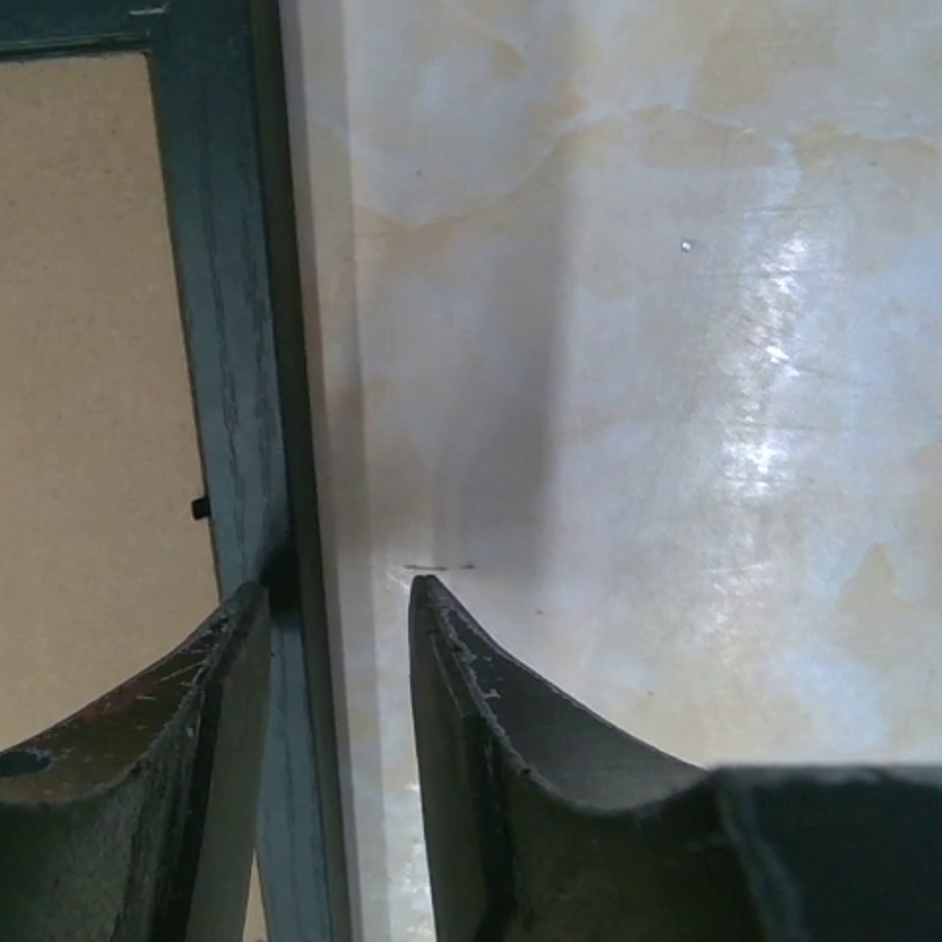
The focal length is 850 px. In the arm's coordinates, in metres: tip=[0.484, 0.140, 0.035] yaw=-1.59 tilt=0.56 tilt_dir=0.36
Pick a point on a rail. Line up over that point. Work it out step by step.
Rail: pixel (222, 295)
Going straight down, the gripper lands at: (356, 561)
Error right in the picture ≈ -0.021 m
Error up in the picture ≈ 0.051 m
Picture right, in the arm's axes = (cos(yaw), sin(yaw)) = (cos(-1.59), sin(-1.59)) = (-0.019, -1.000)
Picture up, in the arm's axes = (-sin(yaw), cos(yaw)) = (1.000, -0.019)
Move = error right × picture right + error up × picture up = -0.021 × (-0.019, -1.000) + 0.051 × (1.000, -0.019) = (0.051, 0.020) m
New position = tip + move = (0.484, 0.140) + (0.051, 0.020) = (0.535, 0.160) m
Distance to move = √(0.051² + 0.020²) = 0.055 m
Lined up before moving (within 0.02 m)? 0.055 ≥ 0.02, so no
